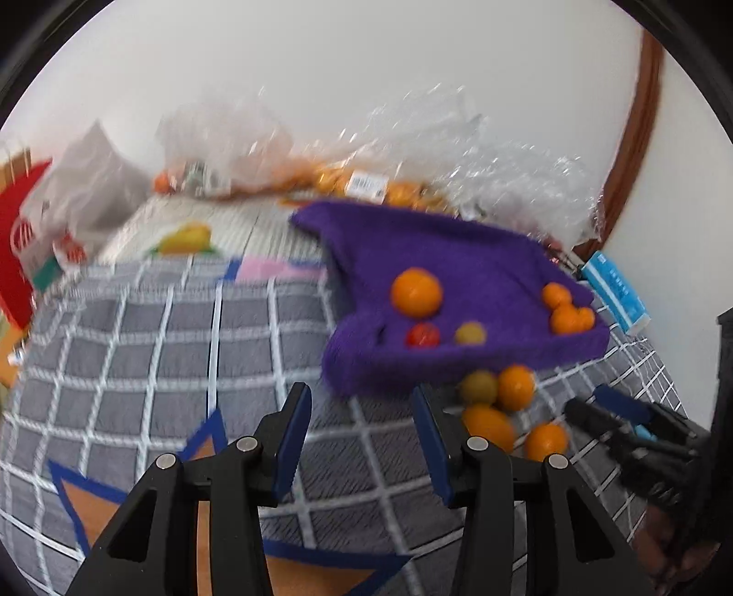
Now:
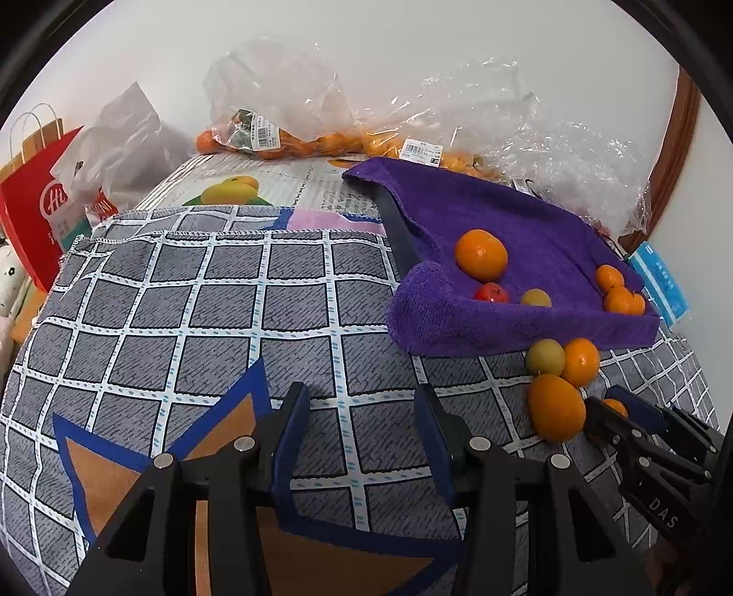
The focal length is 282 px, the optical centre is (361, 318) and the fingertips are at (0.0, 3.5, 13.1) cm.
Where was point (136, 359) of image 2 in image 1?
[113, 408]
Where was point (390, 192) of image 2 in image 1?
[329, 240]
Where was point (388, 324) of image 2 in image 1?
[323, 372]
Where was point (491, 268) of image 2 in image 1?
[426, 306]
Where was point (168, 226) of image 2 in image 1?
[130, 282]
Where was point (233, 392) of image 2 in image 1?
[196, 437]
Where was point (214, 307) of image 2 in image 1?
[175, 360]
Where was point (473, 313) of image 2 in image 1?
[398, 359]
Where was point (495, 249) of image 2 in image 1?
[429, 288]
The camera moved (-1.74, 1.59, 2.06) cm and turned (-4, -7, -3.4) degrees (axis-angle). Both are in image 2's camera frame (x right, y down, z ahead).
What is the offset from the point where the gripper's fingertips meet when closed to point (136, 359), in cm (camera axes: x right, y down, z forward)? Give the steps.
Match in image 1: (113, 408)
Lens distortion: too large to triangulate
Estimated depth ≈ 11.3 cm
Right of the camera ≈ -12.0 cm
Down from the camera ≈ 2.2 cm
From the fingertips = (right, down, depth) − fingertips = (-12.0, 2.2, 11.3) − (0.0, 3.5, 13.1) = (-12.0, -1.3, -1.8) cm
Would the fingertips close on that exact spot? no
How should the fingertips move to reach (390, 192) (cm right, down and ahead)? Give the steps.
Match in image 1: (329, 240)
Lens distortion: too large to triangulate
Estimated depth ≈ 20.0 cm
Right of the camera ≈ 2.2 cm
Down from the camera ≈ -9.6 cm
From the fingertips = (right, down, depth) − fingertips = (2.2, -9.6, 20.0) − (0.0, 3.5, 13.1) = (2.2, -13.1, 6.9) cm
Would the fingertips close on that exact spot? no
